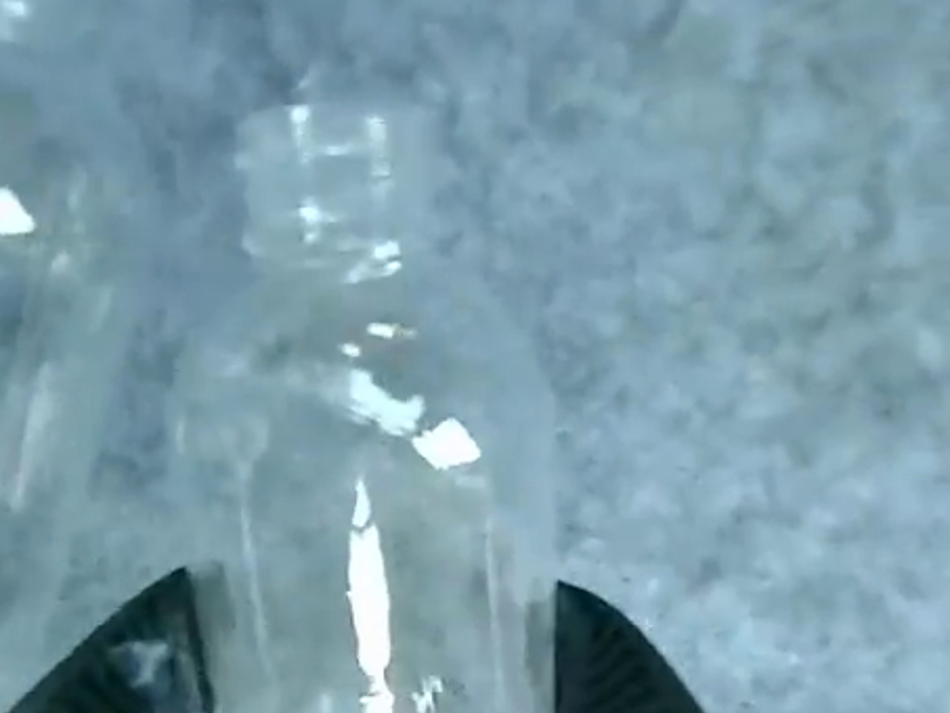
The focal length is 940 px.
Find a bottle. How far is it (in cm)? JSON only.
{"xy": [363, 424], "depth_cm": 11.5}
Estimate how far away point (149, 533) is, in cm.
12.9
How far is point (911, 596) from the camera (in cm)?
13.0
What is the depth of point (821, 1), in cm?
10.1
